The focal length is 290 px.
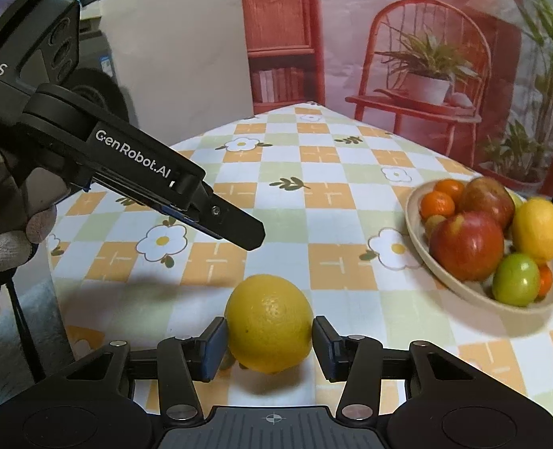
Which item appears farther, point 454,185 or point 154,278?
point 454,185

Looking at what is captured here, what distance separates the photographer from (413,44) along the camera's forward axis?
677mm

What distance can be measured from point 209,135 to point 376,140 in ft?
0.948

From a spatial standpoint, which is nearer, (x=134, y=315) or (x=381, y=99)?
(x=134, y=315)

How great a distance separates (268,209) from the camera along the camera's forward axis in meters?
0.323

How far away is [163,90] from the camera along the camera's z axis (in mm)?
1139

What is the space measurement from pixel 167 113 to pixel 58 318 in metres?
1.188

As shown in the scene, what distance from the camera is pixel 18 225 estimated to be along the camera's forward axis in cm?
11.5

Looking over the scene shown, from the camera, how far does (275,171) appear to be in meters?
0.390

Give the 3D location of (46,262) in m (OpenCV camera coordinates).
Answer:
(-0.275, 0.037, 0.278)

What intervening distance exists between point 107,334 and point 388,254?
0.839 feet

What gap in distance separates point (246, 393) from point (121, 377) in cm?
12.6

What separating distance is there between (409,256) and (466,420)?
0.757 feet

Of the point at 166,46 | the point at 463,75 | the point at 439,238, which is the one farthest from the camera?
the point at 166,46

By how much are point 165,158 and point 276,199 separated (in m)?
0.230

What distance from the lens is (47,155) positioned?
0.375 ft

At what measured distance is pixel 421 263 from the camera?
0.250 meters

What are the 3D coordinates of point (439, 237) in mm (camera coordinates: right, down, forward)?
(131, 8, 216)

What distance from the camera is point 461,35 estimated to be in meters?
0.620

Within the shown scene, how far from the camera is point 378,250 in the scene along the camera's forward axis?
0.266 meters

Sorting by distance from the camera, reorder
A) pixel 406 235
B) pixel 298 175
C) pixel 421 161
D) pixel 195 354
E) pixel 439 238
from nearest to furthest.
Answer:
pixel 195 354 → pixel 439 238 → pixel 406 235 → pixel 298 175 → pixel 421 161

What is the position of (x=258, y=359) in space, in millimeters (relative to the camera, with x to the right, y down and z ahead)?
(-8, 62, 128)

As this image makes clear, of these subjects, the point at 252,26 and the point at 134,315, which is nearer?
the point at 134,315
